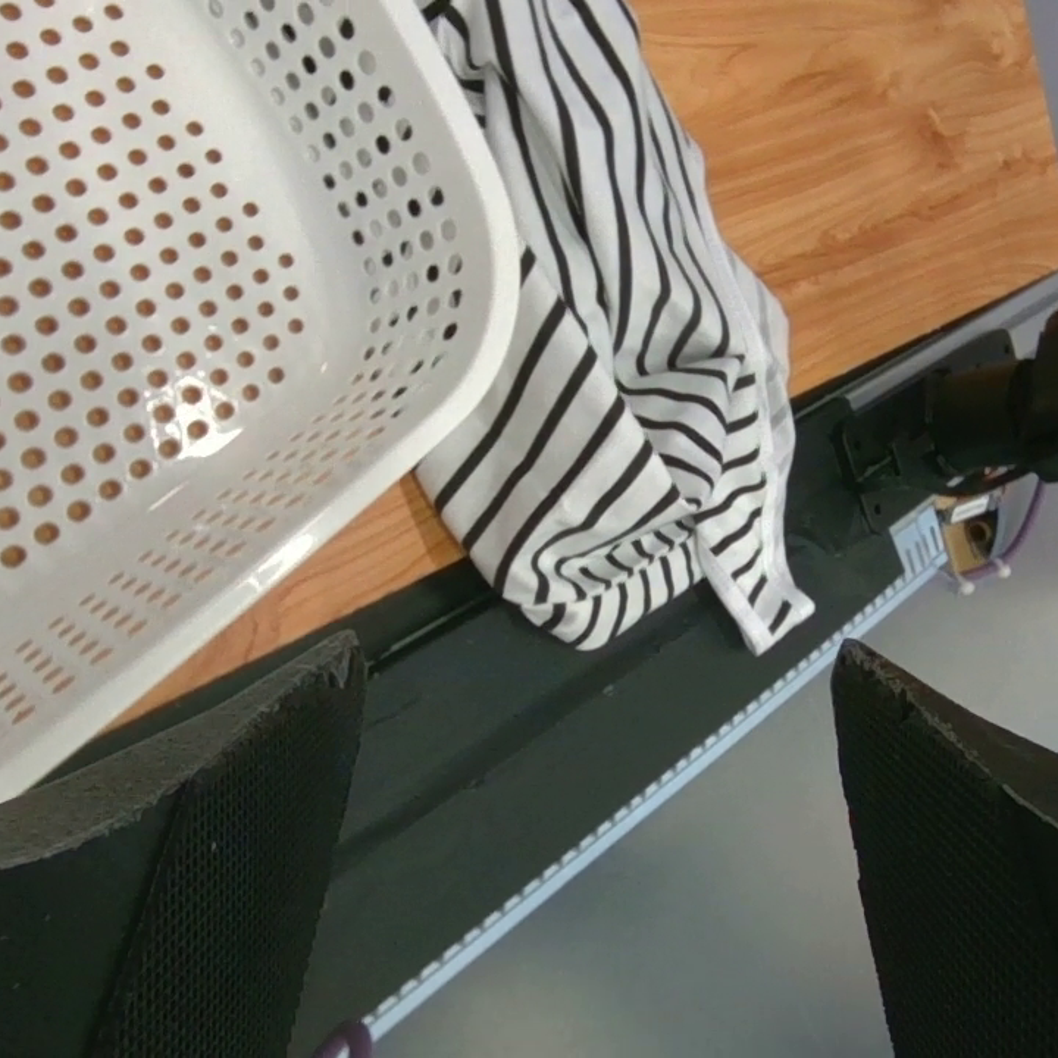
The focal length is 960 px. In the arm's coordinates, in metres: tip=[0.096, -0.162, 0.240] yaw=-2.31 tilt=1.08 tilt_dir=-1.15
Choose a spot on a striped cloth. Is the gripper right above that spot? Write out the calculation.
Striped cloth: pixel (604, 479)
Spot straight below the gripper: (203, 624)
Error right in the image ≈ 0.126 m
Error up in the image ≈ 0.056 m
Image right, in the arm's axes = (cos(yaw), sin(yaw)) = (cos(-2.31), sin(-2.31)) = (-0.674, -0.739)
Image up, in the arm's axes = (-sin(yaw), cos(yaw)) = (0.739, -0.674)
Move = error right × image right + error up × image up = 0.126 × (-0.674, -0.739) + 0.056 × (0.739, -0.674) = (-0.044, -0.131) m
Goal = tip + move = (0.096, -0.162) + (-0.044, -0.131) = (0.052, -0.293) m
Length of the move = √((-0.044)² + (-0.131)²) = 0.138 m
Lined up (within 0.02 m)? 0.138 ≥ 0.02, so no
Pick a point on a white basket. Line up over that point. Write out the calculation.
White basket: pixel (81, 247)
Spot straight below the gripper: (203, 624)
Error right in the image ≈ -0.045 m
Error up in the image ≈ 0.125 m
Image right, in the arm's axes = (cos(yaw), sin(yaw)) = (cos(-2.31), sin(-2.31)) = (-0.674, -0.739)
Image up, in the arm's axes = (-sin(yaw), cos(yaw)) = (0.739, -0.674)
Move = error right × image right + error up × image up = -0.045 × (-0.674, -0.739) + 0.125 × (0.739, -0.674) = (0.123, -0.051) m
Goal = tip + move = (0.096, -0.162) + (0.123, -0.051) = (0.219, -0.213) m
Length of the move = √(0.123² + (-0.051)²) = 0.133 m
Lined up already (within 0.02 m)? 0.133 ≥ 0.02, so no
